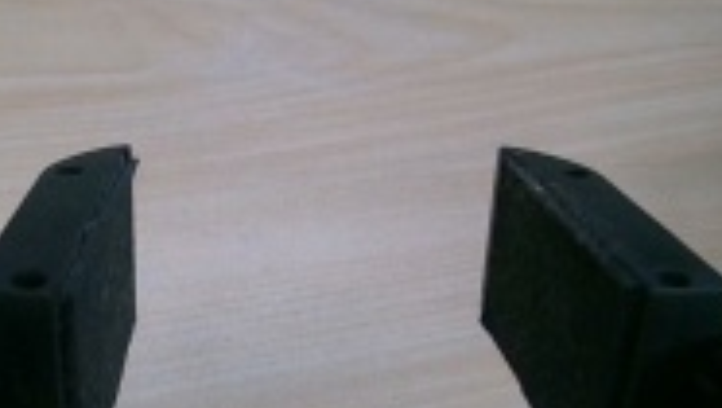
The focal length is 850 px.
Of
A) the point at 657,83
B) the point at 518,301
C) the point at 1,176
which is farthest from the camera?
the point at 657,83

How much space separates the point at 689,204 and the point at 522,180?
179mm

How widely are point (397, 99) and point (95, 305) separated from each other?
172 millimetres

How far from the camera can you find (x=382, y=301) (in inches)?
8.15

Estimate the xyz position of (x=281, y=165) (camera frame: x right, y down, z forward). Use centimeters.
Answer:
(-2.1, -1.0, 22.0)

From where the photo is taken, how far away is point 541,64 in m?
0.284

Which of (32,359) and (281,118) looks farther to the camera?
(281,118)

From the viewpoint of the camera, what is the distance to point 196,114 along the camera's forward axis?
22.0 cm

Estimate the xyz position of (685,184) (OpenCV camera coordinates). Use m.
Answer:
(0.099, -0.006, 0.274)

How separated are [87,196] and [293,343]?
105mm

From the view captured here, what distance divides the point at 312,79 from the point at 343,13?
3.4cm

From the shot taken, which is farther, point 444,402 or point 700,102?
point 700,102

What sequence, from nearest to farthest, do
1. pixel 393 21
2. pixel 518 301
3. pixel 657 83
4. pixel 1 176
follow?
pixel 518 301
pixel 1 176
pixel 393 21
pixel 657 83

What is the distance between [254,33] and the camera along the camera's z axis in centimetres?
24.5

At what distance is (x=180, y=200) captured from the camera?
0.203m

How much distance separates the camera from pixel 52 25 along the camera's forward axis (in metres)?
0.220

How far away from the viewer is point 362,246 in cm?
21.4

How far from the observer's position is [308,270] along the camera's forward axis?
20.4 cm

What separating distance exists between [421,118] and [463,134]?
0.013m

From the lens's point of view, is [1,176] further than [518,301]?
Yes

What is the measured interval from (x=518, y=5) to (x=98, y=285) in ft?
0.781

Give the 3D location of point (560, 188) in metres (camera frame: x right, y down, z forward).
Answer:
(0.023, -0.002, 0.104)

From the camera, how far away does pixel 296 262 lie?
0.204 meters
